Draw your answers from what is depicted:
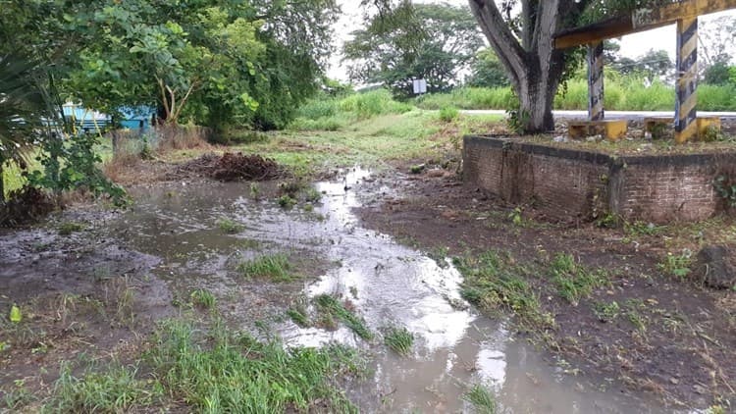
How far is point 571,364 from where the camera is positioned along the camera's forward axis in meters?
4.06

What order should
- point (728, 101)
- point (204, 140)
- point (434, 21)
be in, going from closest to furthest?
point (728, 101) < point (204, 140) < point (434, 21)

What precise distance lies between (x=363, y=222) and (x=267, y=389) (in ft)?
17.0

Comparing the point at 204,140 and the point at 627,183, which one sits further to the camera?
the point at 204,140

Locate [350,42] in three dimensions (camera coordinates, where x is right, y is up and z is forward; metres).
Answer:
(-0.63, 6.00, 20.53)

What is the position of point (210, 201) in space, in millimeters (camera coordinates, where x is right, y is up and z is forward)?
(-2974, 102, 10625)

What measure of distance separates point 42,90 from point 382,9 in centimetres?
841

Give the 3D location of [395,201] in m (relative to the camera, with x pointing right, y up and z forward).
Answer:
(0.49, 0.10, 9.91)

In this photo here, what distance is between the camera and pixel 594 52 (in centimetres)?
954

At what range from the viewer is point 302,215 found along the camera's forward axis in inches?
360

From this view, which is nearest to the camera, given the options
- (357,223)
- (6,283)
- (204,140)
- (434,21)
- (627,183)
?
(6,283)

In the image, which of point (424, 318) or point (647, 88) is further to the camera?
point (647, 88)

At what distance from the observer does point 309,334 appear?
15.0 ft

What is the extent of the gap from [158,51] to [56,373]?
2.34m

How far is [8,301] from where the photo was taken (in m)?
4.95

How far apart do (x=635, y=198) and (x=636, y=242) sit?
0.71 meters

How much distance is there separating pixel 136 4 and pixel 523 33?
7655mm

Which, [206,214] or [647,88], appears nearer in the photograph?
[206,214]

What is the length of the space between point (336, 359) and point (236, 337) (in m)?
0.80

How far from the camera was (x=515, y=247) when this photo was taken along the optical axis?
668cm

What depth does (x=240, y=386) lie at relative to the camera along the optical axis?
3.44m

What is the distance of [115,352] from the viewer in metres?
4.00

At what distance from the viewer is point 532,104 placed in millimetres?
10023
